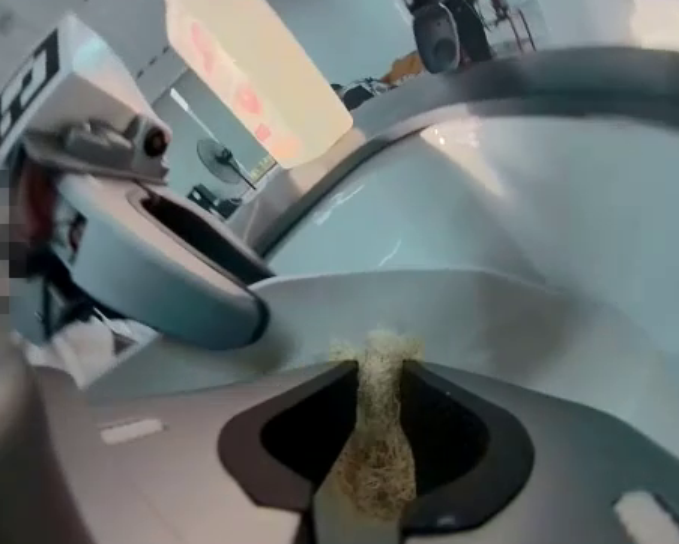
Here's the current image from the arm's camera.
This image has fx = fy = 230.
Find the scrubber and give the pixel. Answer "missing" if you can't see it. <374, 456>
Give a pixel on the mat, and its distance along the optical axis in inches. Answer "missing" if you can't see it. missing
